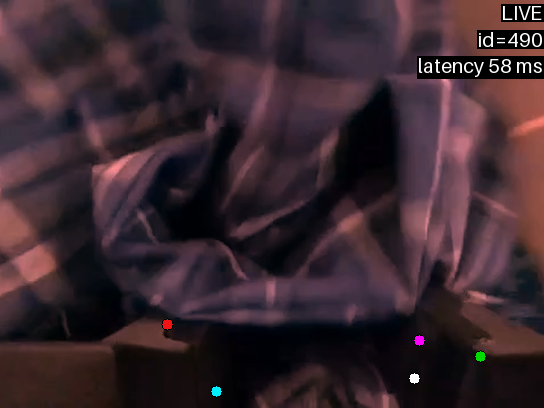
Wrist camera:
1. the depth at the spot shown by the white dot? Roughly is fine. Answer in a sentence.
The photo places the spot shown by the white dot at a depth of 75 millimetres.
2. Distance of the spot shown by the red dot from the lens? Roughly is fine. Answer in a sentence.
The distance from the camera to the spot shown by the red dot comes out to 64 millimetres.
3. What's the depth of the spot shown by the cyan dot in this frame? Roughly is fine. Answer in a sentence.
The camera sees the spot shown by the cyan dot at a depth of 69 millimetres.
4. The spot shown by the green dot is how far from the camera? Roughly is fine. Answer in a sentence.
The range from the camera to the spot shown by the green dot is 55 millimetres.
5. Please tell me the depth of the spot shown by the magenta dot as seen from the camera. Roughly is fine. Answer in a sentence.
The spot shown by the magenta dot has a depth from the camera of 72 millimetres.
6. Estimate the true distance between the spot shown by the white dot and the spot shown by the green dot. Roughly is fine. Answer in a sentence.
As the crow flies, the spot shown by the white dot to the spot shown by the green dot is 24 millimetres.
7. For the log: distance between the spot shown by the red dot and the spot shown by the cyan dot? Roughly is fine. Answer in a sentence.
Measured point to point, the spot shown by the red dot and the spot shown by the cyan dot are 17 millimetres apart.
